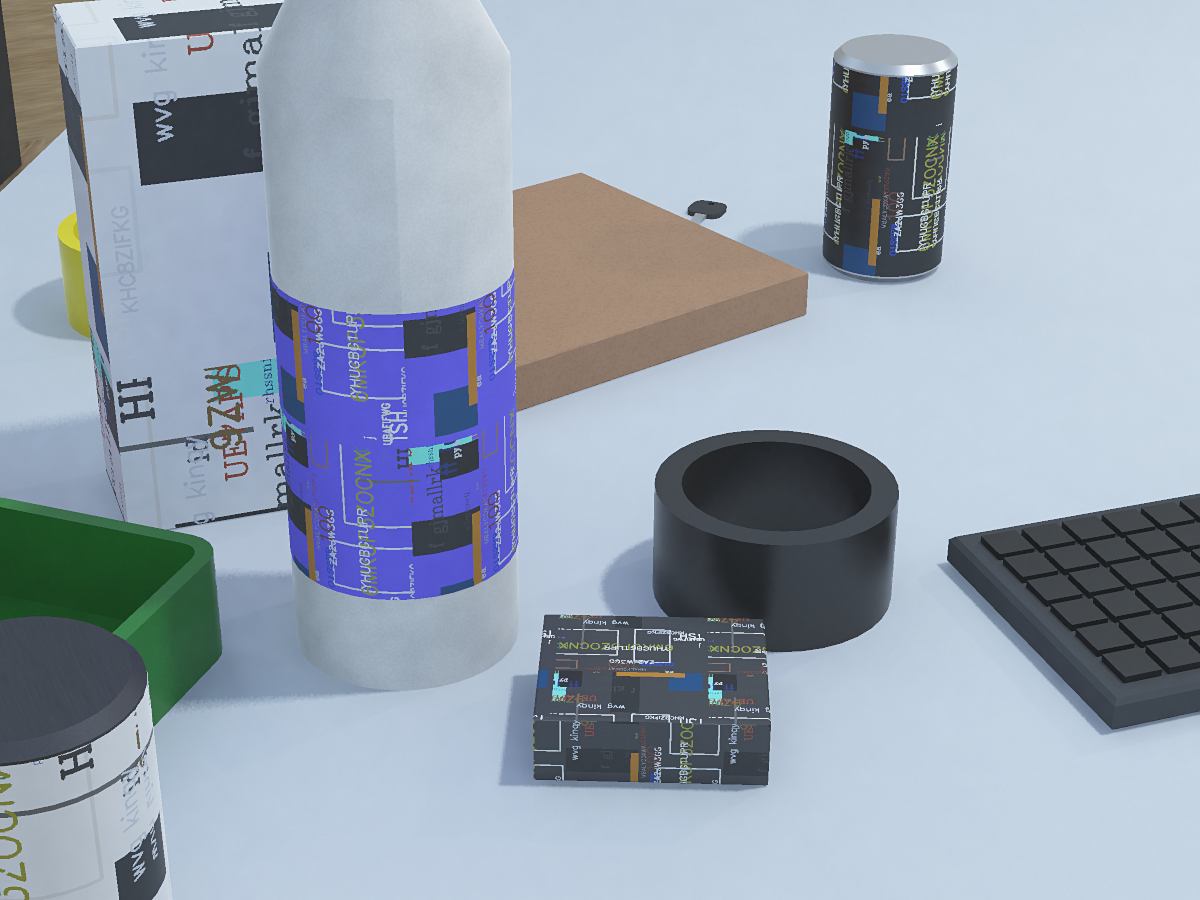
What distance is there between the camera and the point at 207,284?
86.7 centimetres

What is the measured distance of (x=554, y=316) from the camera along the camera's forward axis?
3.456ft

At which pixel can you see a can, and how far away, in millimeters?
(888,156), 1120 millimeters

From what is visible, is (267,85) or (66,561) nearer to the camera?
(267,85)

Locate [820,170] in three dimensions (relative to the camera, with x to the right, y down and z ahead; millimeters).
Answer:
(137, -174, 1317)

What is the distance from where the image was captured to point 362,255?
2.364ft

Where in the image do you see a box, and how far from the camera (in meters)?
[652, 700], 0.748 meters

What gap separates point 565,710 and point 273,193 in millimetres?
207

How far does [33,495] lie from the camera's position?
0.937 metres

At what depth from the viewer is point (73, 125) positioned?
85.4 centimetres

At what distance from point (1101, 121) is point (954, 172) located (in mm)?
151

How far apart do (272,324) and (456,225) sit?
0.606ft

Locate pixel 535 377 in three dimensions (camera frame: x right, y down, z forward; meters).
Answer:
(-0.031, -0.035, 1.012)

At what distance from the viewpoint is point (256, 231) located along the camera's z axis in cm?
86.4

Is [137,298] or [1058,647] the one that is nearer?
[1058,647]

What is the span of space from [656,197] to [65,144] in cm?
38.7

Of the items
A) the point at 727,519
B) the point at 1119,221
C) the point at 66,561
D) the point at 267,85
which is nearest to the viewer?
the point at 267,85

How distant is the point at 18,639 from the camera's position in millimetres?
628

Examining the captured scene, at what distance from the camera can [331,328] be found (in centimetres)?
73.7
